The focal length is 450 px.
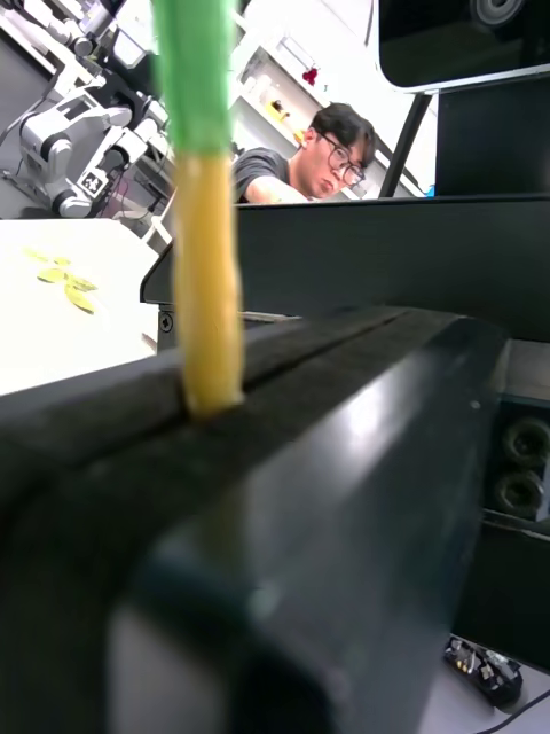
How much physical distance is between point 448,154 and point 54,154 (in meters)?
2.113

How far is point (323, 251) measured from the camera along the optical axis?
6.6cm

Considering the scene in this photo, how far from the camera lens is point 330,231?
0.066m

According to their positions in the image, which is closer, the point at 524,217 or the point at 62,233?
the point at 524,217

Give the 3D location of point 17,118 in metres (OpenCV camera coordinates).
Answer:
(-1.876, -1.833, 3.273)

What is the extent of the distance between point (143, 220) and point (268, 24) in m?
3.138

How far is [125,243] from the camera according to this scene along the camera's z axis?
0.964 m

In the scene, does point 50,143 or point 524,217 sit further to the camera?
point 50,143

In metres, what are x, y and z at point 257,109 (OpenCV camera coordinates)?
(-0.175, -2.954, 5.110)

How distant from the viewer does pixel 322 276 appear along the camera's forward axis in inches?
2.61

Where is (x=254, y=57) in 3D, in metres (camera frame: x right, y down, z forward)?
(-0.199, -3.523, 5.061)

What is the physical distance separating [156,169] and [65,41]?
5.498ft

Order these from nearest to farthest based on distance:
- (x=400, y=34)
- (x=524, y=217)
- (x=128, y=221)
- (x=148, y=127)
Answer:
(x=524, y=217) < (x=400, y=34) < (x=148, y=127) < (x=128, y=221)

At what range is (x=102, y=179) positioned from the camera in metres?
1.776

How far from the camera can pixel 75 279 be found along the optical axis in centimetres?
69.3

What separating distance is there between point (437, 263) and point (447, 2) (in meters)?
0.054

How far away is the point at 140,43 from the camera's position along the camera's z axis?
70.56 inches

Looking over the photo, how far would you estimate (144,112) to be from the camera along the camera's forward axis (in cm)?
197.5

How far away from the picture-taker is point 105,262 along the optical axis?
829 millimetres

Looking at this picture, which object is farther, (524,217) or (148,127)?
(148,127)

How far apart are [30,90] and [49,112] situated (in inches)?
121.82

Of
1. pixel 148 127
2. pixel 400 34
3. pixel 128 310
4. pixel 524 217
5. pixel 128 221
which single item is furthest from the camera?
pixel 128 221

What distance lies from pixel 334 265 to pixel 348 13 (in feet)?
20.052
